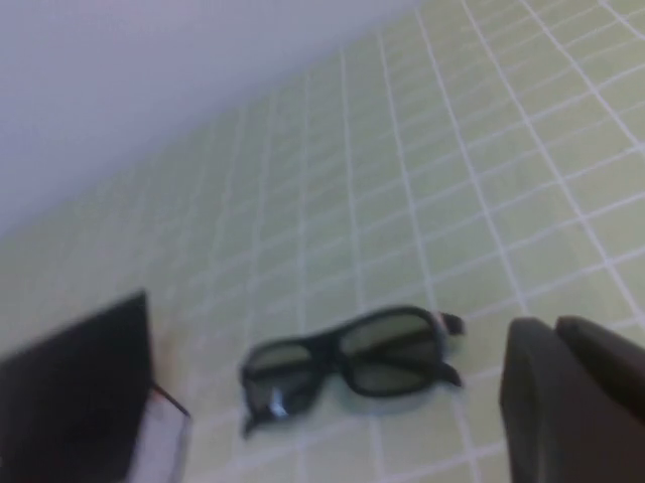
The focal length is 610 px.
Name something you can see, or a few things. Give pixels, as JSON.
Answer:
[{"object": "case", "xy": [92, 386]}, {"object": "glasses", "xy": [353, 365]}]

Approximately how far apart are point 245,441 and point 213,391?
61 mm

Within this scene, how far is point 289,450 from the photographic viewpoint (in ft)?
1.20

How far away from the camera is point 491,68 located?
1.848 ft

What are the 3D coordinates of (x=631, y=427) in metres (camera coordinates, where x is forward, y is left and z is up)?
(0.078, -0.039, -0.022)

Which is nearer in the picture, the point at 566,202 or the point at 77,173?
the point at 566,202

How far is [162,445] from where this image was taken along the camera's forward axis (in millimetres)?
398

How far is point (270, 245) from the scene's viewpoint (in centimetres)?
54.0

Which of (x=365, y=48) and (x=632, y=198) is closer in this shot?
(x=632, y=198)

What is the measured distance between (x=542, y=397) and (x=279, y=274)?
1.374 feet

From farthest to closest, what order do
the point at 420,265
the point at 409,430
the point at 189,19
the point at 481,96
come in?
the point at 189,19
the point at 481,96
the point at 420,265
the point at 409,430

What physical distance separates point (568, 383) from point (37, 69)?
813 mm

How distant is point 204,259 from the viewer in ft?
1.91

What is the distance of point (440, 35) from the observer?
0.67 meters

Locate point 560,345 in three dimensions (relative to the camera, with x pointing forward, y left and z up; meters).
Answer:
(0.102, -0.040, -0.015)

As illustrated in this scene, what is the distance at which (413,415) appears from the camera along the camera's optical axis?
33.8cm

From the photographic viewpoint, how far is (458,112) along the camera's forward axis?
0.54m

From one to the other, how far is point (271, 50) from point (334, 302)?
42.5 centimetres
